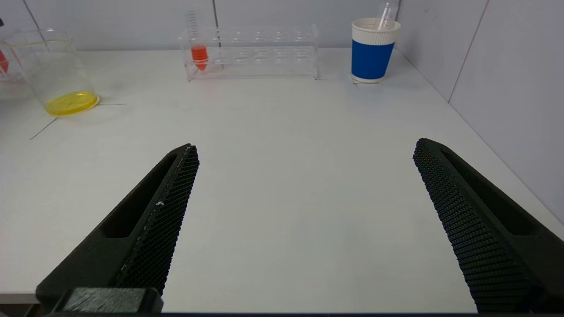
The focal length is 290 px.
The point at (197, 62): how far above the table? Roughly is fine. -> Measured up from the table, the point at (197, 62) is at 3 cm.
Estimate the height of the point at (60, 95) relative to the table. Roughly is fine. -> Relative to the table, the height of the point at (60, 95) is 3 cm.
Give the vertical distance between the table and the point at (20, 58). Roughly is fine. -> Measured up from the table, the point at (20, 58) is at 9 cm.
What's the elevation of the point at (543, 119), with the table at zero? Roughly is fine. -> Relative to the table, the height of the point at (543, 119) is 6 cm.
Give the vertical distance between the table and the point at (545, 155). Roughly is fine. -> The point at (545, 155) is 4 cm above the table.
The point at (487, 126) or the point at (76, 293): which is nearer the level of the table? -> The one that's lower is the point at (487, 126).
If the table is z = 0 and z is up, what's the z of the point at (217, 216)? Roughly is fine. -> Measured up from the table, the point at (217, 216) is at 0 cm.
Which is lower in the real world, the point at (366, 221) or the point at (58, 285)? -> The one that's lower is the point at (366, 221).
